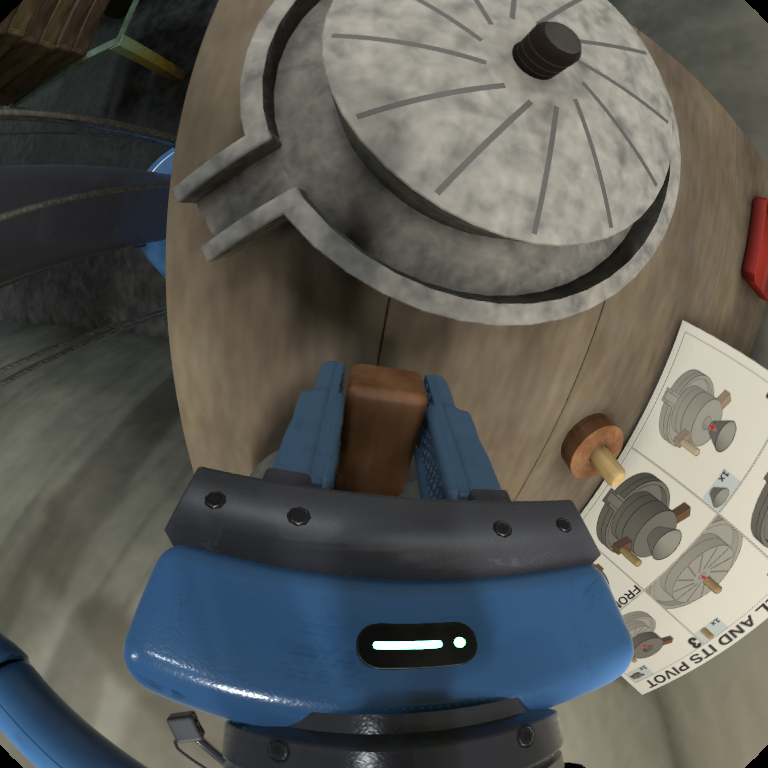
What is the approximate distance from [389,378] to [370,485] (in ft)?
0.165

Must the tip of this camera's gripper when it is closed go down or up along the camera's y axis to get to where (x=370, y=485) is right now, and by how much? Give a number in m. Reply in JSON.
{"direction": "down", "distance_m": 0.041}

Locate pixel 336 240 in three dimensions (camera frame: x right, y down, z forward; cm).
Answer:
(-2.2, -6.6, 13.5)

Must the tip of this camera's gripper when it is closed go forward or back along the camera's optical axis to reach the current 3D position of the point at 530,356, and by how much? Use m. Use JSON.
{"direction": "forward", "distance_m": 0.071}

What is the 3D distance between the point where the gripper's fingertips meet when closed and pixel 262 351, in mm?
111

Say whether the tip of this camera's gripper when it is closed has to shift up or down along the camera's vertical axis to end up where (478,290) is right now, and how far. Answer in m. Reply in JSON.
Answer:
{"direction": "up", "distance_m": 0.057}

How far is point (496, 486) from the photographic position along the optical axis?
0.285 ft

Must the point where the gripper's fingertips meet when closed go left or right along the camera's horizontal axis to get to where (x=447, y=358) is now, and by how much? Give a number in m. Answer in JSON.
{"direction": "right", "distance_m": 0.047}

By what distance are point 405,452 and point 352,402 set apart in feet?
0.106

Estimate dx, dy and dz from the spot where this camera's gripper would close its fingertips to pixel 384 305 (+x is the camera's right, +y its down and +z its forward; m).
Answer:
(0.002, -0.056, 0.052)

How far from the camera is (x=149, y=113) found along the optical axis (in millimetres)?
618

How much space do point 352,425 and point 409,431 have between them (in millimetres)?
23

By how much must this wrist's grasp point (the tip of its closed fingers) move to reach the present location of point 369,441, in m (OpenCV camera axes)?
(-0.004, 0.019, -0.026)

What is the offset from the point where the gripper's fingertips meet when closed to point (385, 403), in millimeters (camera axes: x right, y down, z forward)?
(2, 3, -34)

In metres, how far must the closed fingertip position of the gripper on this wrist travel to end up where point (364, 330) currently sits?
0.073

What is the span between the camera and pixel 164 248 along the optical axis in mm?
648

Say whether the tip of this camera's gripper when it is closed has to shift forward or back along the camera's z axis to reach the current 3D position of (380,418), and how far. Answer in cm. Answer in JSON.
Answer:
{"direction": "back", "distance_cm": 3.1}

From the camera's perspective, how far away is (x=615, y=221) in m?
0.101

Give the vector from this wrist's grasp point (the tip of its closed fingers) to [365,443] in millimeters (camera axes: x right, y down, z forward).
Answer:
(-6, 20, -26)

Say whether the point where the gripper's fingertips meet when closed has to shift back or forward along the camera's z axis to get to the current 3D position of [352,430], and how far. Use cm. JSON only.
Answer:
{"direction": "back", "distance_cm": 2.9}
